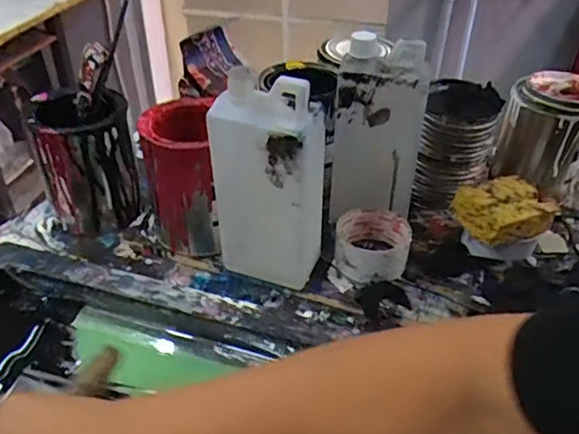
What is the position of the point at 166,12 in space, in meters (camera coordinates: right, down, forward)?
(-0.484, -0.811, 2.203)

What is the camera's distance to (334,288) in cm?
58.4

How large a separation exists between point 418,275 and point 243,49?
73.34 inches

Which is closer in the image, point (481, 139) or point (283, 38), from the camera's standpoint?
point (481, 139)

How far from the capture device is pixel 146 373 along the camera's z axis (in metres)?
0.505

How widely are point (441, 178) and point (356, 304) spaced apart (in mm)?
208

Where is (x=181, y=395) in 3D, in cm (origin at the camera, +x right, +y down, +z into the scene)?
(-6.6, 10.9, 34.0)

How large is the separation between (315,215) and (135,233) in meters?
0.247

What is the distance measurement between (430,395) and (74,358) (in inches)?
13.77

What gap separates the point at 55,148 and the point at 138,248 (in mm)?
140

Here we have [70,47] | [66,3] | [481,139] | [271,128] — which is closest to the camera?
[271,128]

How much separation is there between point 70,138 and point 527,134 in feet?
1.781

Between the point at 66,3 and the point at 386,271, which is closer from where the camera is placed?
the point at 386,271

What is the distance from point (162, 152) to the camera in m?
0.539

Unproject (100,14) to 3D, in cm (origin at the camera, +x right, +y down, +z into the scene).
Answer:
(-68.5, -73.8, 203.5)

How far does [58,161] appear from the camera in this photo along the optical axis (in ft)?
2.016

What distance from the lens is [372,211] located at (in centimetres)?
62.3

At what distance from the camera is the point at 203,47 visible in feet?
2.192

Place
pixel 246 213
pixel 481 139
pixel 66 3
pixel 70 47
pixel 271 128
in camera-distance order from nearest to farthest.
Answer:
1. pixel 271 128
2. pixel 246 213
3. pixel 481 139
4. pixel 66 3
5. pixel 70 47

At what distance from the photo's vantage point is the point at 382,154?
59.6 cm

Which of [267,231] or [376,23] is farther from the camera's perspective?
[376,23]

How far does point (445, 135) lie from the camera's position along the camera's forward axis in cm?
63.1

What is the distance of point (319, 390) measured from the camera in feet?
1.069
